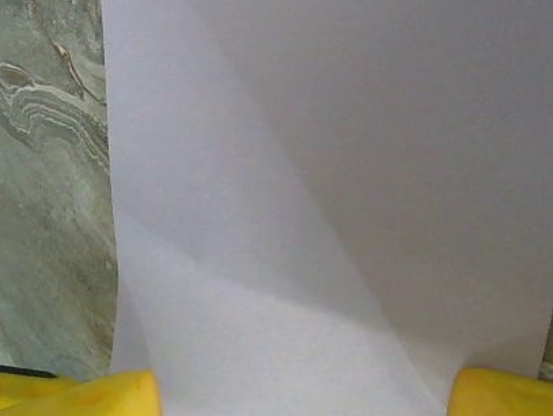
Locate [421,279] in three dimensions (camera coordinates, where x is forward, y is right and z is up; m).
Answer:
(0.089, 0.025, -0.012)

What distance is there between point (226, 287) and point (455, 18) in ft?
0.24

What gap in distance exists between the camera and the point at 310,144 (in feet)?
0.31

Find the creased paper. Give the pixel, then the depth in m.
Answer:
[389, 98], 0.083 m

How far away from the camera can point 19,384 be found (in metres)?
0.15

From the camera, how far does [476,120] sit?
7.5 centimetres

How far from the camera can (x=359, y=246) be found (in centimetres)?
9.4

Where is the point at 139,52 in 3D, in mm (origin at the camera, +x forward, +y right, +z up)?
(113, -29, 33)

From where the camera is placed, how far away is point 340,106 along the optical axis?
0.09 m

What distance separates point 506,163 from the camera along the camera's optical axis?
7.5 cm

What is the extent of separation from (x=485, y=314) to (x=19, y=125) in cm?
13.1

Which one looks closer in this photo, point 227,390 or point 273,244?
point 273,244

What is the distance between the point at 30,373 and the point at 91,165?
0.07 metres

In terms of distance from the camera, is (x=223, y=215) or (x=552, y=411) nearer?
(x=552, y=411)

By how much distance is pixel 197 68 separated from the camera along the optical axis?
4.12 inches

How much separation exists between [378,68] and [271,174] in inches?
1.19

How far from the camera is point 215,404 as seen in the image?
13.4 centimetres

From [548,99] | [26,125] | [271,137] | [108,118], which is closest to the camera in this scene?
[548,99]
